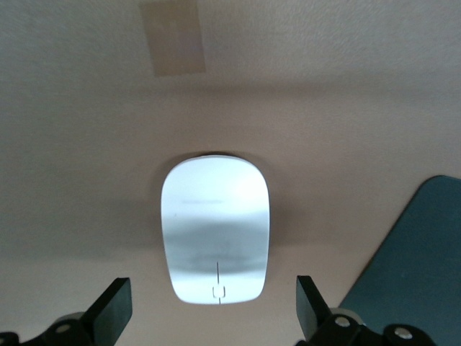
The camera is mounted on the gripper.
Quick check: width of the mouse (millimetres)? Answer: 61 millimetres
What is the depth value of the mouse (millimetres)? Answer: 159 millimetres
